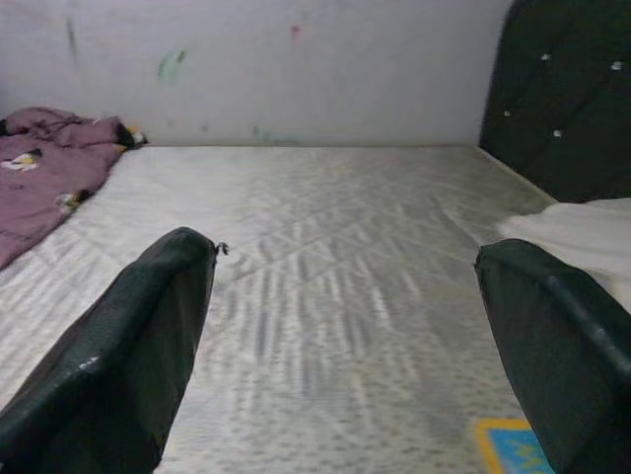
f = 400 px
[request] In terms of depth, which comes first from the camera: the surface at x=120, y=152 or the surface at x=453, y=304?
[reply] the surface at x=453, y=304
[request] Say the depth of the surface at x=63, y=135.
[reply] approximately 51.6 inches
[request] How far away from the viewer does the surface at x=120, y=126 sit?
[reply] approximately 52.7 inches
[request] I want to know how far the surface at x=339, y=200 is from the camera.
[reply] approximately 41.4 inches
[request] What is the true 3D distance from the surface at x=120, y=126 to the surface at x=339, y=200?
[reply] approximately 32.0 inches
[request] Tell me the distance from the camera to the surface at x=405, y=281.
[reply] approximately 29.4 inches
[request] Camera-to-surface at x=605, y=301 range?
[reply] approximately 2.7 inches
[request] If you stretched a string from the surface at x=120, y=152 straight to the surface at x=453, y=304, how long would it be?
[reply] approximately 45.3 inches
